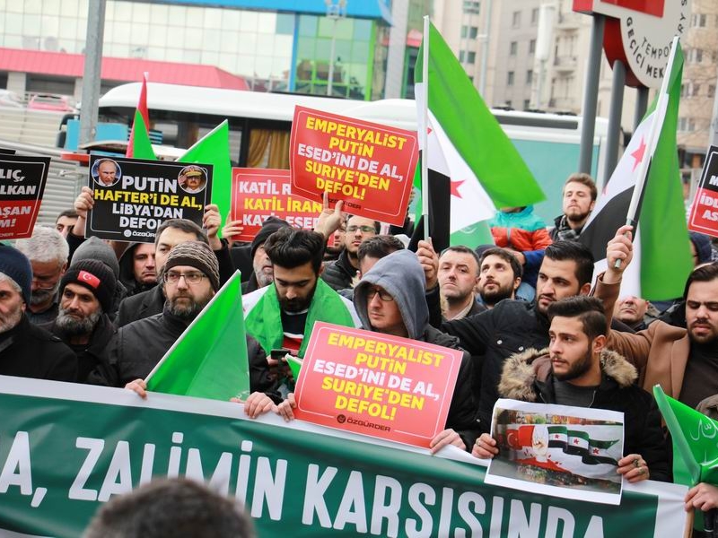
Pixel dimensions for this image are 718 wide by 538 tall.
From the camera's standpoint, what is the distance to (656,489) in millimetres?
4314

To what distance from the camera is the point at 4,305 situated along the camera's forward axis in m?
4.96

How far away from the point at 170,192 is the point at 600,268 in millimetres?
2902

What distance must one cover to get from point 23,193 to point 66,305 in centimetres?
78

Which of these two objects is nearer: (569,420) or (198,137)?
(569,420)

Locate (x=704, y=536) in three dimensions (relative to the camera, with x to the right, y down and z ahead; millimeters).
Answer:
(1251, 969, 4274)

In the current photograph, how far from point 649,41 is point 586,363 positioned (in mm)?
6384

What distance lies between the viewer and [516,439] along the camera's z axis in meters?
4.33

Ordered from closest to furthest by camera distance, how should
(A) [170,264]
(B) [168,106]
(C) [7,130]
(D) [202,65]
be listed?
(A) [170,264], (B) [168,106], (C) [7,130], (D) [202,65]

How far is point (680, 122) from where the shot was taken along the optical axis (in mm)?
77561

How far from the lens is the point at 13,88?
6599 cm

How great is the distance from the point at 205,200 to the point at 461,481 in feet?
11.7

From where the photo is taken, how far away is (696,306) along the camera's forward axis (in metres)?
5.57

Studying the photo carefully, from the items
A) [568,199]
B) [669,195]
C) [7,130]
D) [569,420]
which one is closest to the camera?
[569,420]

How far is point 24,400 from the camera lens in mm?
4535

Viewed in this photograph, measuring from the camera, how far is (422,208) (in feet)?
20.9

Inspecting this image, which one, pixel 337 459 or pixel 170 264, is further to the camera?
pixel 170 264

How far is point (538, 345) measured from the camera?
558 centimetres

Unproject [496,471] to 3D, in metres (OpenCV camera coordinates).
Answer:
(0.51, 0.75, 4.38)

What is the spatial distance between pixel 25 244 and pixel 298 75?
188 ft

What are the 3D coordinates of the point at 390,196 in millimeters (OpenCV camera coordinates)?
(182, -412, 6745)

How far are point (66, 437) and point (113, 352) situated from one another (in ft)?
2.36
